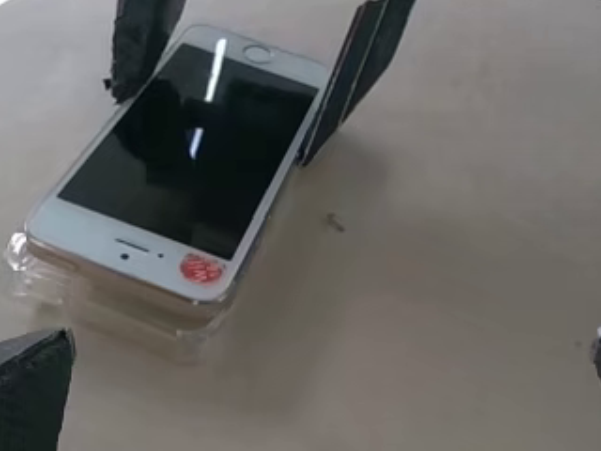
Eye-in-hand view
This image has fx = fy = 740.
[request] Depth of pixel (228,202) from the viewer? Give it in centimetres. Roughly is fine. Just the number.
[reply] 21
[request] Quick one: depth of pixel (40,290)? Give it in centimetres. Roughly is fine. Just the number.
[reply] 18
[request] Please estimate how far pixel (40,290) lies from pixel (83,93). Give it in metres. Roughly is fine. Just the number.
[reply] 0.09
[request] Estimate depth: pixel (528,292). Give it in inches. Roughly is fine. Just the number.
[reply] 8
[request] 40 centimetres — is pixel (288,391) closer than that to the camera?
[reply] Yes
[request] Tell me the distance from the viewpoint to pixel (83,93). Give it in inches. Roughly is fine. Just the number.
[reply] 10
